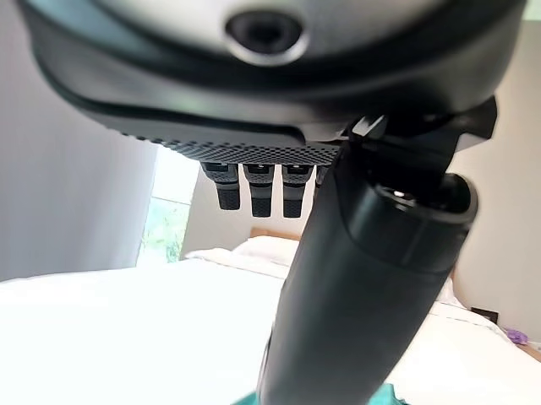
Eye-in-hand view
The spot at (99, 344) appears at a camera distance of 40 centimetres.
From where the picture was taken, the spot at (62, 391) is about 30 centimetres away.
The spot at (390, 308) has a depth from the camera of 6 centimetres.
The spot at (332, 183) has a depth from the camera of 6 centimetres.
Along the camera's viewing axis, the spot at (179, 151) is 9 centimetres out.
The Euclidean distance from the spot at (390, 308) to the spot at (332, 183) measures 3 centimetres.
